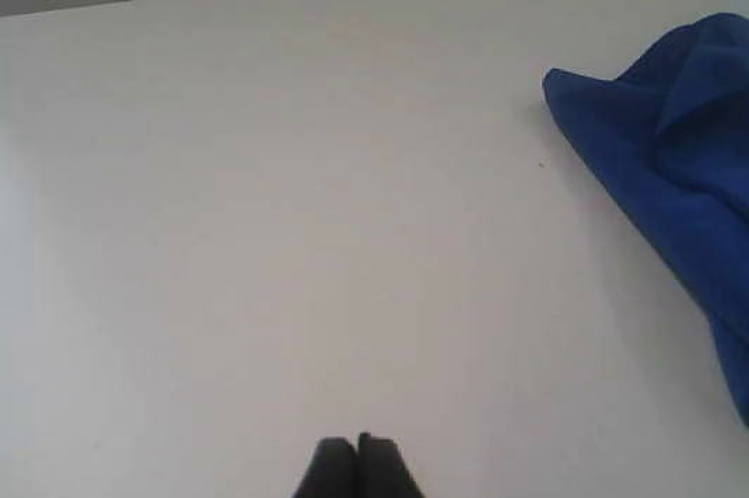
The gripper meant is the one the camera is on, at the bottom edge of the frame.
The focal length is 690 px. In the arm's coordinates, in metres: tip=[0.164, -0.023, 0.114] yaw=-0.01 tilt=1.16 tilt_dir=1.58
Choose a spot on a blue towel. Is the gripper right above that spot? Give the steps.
Blue towel: pixel (713, 210)
Where the gripper would land: below the picture
Offset right in the picture ≈ 0.168 m
Offset up in the picture ≈ 0.205 m
Picture right, in the arm's axes = (cos(yaw), sin(yaw)) = (cos(-0.01), sin(-0.01)) = (1.000, -0.010)
Picture up, in the arm's axes = (-sin(yaw), cos(yaw)) = (0.010, 1.000)
Move = offset right * picture right + offset up * picture up = 0.168 * (1.000, -0.010) + 0.205 * (0.010, 1.000) = (0.170, 0.203) m
New position = tip + move = (0.164, -0.023) + (0.170, 0.203) = (0.334, 0.180) m
Distance to move = sqrt(0.170^2 + 0.203^2) = 0.265 m
Lined up (within 0.02 m)? 0.265 >= 0.02, so no
